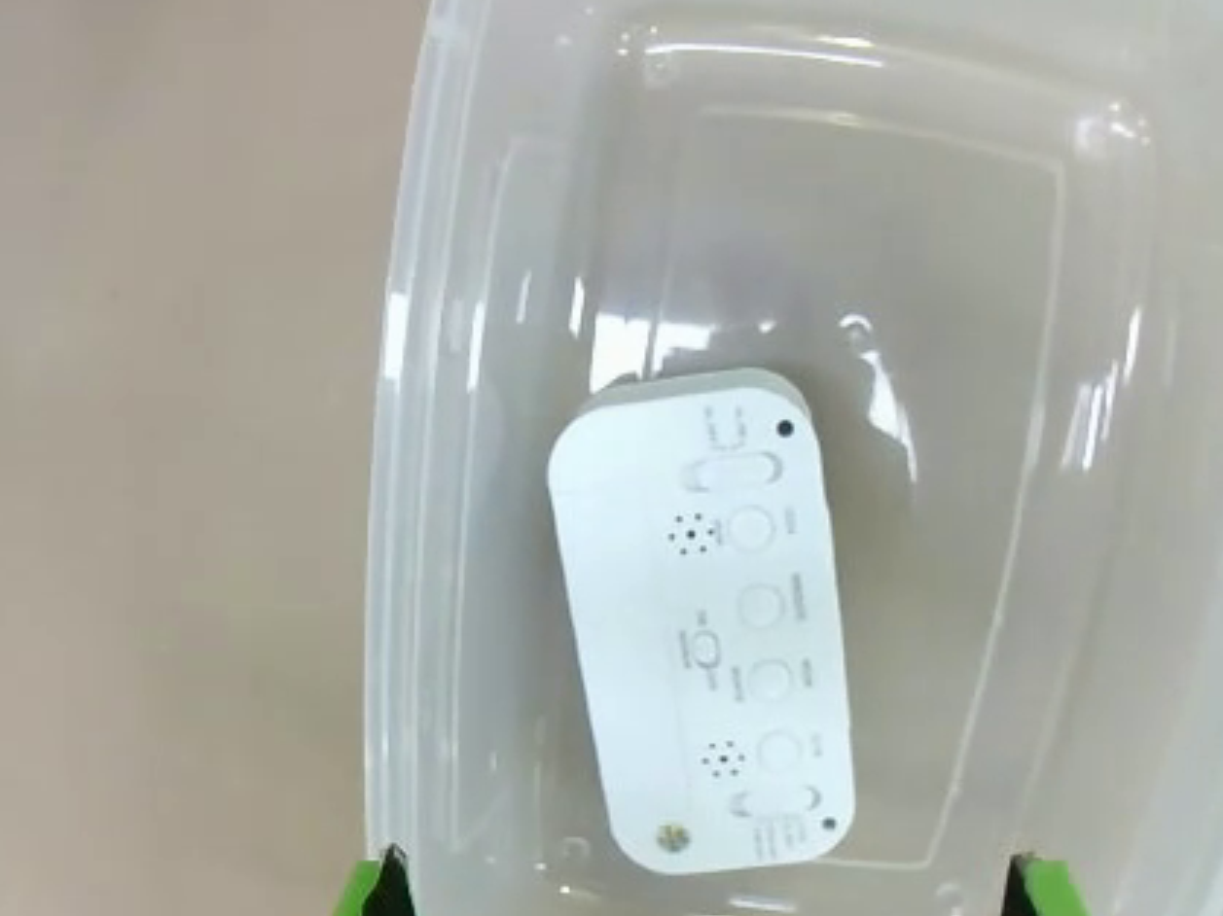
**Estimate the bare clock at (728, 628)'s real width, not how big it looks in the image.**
2.8 inches

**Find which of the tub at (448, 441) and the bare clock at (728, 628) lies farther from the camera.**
The bare clock

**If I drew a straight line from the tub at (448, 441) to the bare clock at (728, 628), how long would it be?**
3.7 inches

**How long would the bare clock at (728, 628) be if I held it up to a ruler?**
5.5 inches

